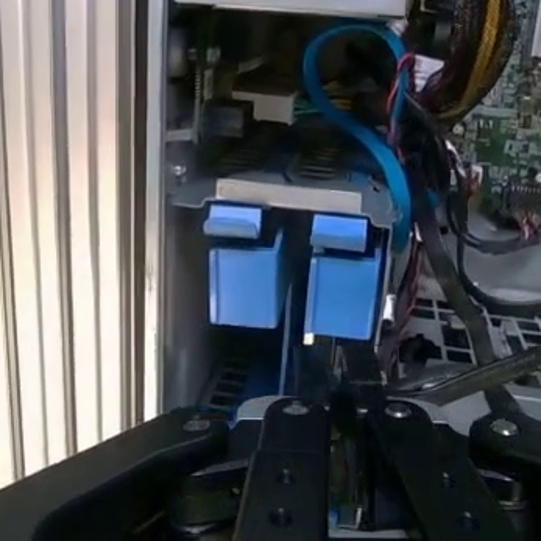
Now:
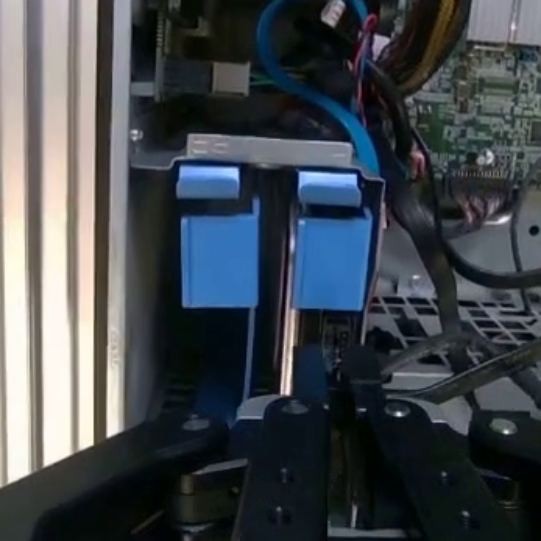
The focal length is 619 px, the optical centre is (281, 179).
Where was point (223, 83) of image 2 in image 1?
[268, 113]
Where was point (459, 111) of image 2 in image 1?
[522, 126]
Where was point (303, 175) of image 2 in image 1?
[317, 219]
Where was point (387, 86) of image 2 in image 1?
[424, 119]
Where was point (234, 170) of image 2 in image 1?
[257, 212]
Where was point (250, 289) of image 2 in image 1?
[269, 312]
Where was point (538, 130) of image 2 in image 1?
out of view
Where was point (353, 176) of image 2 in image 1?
[363, 222]
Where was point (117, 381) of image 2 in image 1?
[153, 381]
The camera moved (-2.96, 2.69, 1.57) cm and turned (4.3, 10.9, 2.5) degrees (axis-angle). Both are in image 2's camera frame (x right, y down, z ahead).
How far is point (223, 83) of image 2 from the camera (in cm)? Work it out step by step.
In image 1: (268, 113)
Lens distortion: small
Without the rotation = (268, 113) rotated by (-4.3, -10.9, -2.5) degrees = (147, 162)
Shift in y = 162 − 83 = 79 px
Pixels from centre = 162 − 179 = -17 px
Depth = (focal length × move down − pixels from centre × move ahead) ÷ shift = (619 × 2.69 − (-17) × 1.57) ÷ 79 = (1665.11 − (-26.69)) ÷ 79 = 1691.8 ÷ 79 = 21.4 cm
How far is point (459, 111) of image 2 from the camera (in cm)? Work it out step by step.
In image 1: (522, 126)
Lens distortion: small
Without the rotation = (522, 126) rotated by (-4.3, -10.9, -2.5) degrees = (392, 167)
Shift in x = 392 − 459 = -67 px
Pixels from centre = 392 − 281 = 111 px
Depth = (focal length × move right − pixels from centre × move ahead) ÷ shift = (619 × (-2.96) − 111 × 1.57) ÷ (-67) = (-1832.24 − 174.27) ÷ (-67) = -2006.51 ÷ (-67) = 29.9 cm
